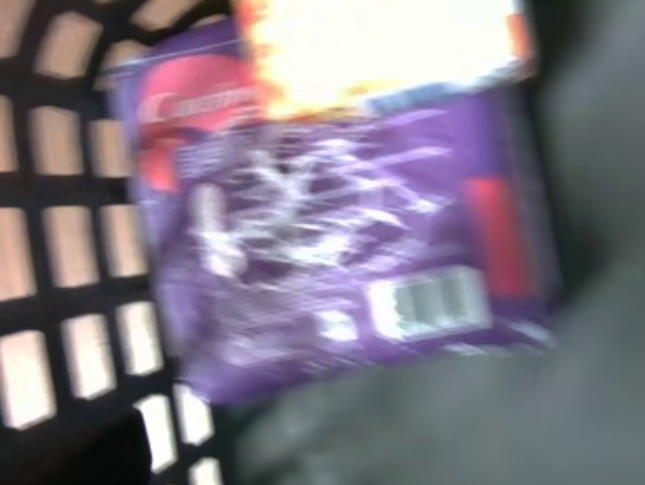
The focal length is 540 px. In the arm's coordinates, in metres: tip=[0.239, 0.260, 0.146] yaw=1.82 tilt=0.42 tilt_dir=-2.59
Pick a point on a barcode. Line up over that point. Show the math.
Barcode: pixel (430, 305)
Going straight down, the gripper lands at: (433, 340)
Error right in the picture ~ -0.001 m
Error up in the picture ~ 0.012 m
Picture right, in the arm's axes = (cos(yaw), sin(yaw)) = (cos(1.82), sin(1.82)) = (-0.247, 0.969)
Picture up, in the arm's axes = (-sin(yaw), cos(yaw)) = (-0.969, -0.247)
Move = error right * picture right + error up * picture up = -0.001 * (-0.247, 0.969) + 0.012 * (-0.969, -0.247) = (-0.011, -0.004) m
New position = tip + move = (0.239, 0.260) + (-0.011, -0.004) = (0.228, 0.256) m
Distance to move = sqrt((-0.011)**2 + (-0.004)**2) = 0.012 m
Lined up before the move (within 0.02 m)? 0.012 < 0.02, so yes
